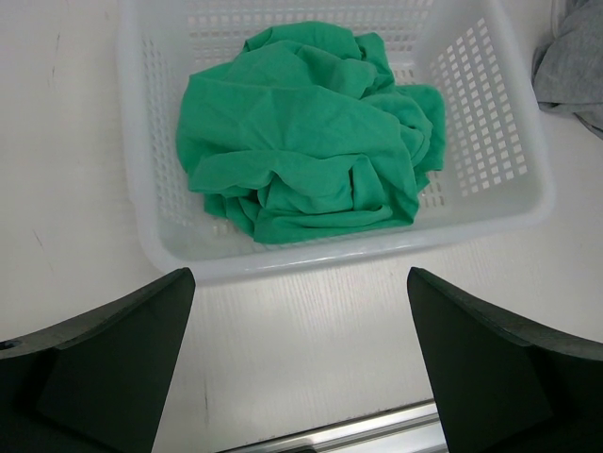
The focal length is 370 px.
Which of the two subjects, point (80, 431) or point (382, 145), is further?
point (382, 145)

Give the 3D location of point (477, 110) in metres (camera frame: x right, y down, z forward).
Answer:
(0.177, -0.124, 0.374)

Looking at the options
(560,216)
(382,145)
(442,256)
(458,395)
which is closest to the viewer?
(458,395)

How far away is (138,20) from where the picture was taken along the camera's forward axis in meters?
0.298

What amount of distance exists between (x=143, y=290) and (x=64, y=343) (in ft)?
0.138

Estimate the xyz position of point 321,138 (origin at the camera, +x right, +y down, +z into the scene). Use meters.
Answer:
(0.013, -0.068, 0.268)

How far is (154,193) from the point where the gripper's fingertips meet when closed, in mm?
169

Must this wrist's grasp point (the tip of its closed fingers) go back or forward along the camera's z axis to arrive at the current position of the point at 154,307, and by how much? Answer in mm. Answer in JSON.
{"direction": "back", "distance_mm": 38}

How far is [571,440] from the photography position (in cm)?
6.3

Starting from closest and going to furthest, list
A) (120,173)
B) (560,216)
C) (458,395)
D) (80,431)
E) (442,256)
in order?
(80,431) → (458,395) → (120,173) → (442,256) → (560,216)

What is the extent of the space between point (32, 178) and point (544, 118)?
22.93 inches

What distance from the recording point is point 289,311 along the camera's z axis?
366mm

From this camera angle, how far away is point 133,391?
0.322 feet

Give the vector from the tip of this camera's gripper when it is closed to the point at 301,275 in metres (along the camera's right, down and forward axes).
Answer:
(-0.001, 0.026, 0.225)

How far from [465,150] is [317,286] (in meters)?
0.213

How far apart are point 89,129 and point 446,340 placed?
1.276 ft

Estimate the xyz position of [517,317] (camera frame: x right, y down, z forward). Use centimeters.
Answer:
(5.3, 2.1, 9.2)

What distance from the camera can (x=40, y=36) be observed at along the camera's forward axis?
0.379 m

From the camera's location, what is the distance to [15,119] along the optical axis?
0.359 metres

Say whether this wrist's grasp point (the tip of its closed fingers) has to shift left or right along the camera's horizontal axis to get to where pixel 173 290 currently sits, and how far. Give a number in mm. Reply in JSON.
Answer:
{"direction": "left", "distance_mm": 43}

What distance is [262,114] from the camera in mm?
282

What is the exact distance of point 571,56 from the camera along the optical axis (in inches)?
17.54

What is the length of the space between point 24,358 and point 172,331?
0.067 metres

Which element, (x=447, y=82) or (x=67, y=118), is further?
(x=447, y=82)

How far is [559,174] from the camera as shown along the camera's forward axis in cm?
44.9

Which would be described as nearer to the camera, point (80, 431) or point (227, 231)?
point (80, 431)

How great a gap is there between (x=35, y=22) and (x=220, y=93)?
248mm
